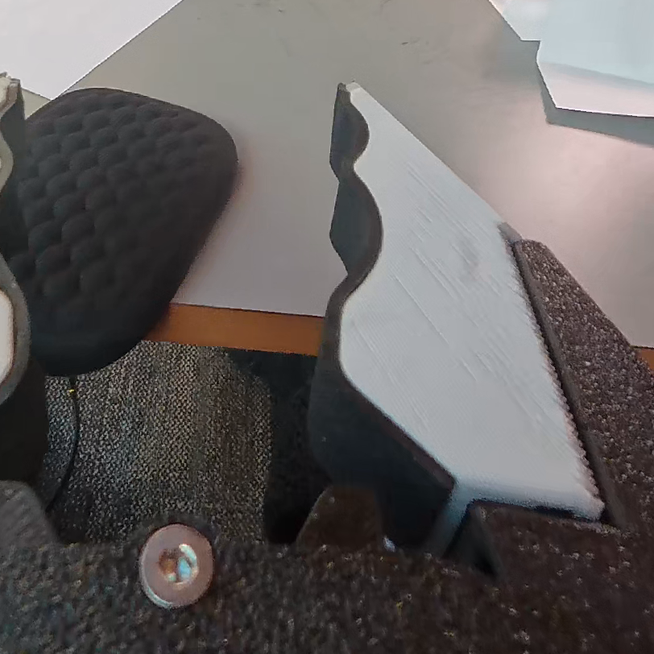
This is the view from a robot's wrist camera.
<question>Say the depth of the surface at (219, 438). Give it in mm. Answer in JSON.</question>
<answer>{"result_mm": 1023}</answer>
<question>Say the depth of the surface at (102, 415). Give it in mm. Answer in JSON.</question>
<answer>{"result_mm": 993}</answer>
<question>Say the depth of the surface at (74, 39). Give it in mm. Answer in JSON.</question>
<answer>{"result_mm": 411}</answer>
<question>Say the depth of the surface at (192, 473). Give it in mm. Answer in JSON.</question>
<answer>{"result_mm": 983}</answer>
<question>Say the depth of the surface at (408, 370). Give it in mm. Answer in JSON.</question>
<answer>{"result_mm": 80}</answer>
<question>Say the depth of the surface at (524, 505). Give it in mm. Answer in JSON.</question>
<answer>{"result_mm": 72}</answer>
